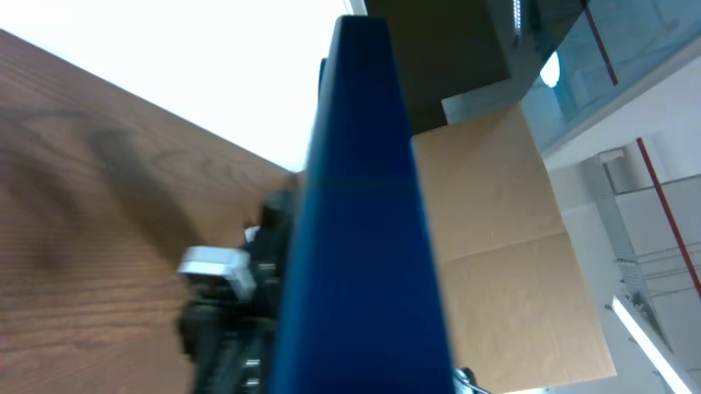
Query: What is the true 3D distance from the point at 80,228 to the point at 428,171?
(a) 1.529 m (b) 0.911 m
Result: (b) 0.911 m
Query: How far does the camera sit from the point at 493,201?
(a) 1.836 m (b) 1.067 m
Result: (b) 1.067 m
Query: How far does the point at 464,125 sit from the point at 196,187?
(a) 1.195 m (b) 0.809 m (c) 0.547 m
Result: (b) 0.809 m
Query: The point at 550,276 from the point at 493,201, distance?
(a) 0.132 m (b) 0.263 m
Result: (b) 0.263 m
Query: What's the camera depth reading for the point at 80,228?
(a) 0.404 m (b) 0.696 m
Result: (a) 0.404 m
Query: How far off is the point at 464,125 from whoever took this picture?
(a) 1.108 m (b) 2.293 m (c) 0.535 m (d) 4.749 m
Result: (a) 1.108 m
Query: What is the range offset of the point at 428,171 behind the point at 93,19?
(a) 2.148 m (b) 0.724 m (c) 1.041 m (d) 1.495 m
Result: (b) 0.724 m
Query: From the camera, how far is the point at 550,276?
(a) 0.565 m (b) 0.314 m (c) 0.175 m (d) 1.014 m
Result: (d) 1.014 m
